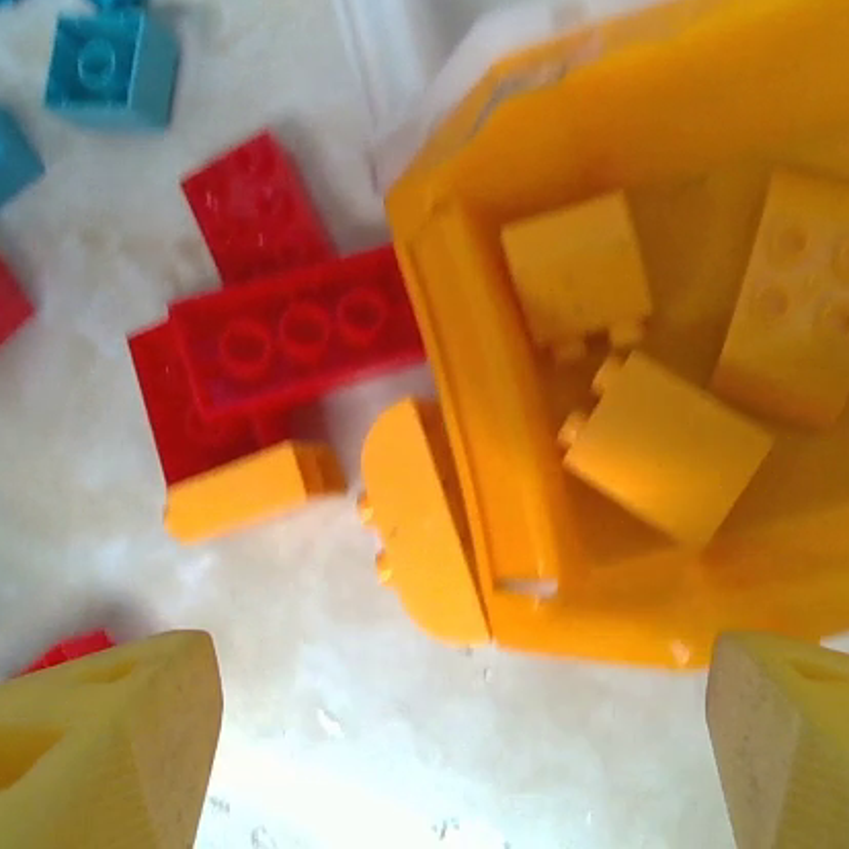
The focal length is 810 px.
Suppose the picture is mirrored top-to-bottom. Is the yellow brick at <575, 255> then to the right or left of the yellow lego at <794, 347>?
Left.

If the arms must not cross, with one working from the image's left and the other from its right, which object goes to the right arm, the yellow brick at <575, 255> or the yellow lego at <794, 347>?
The yellow lego.

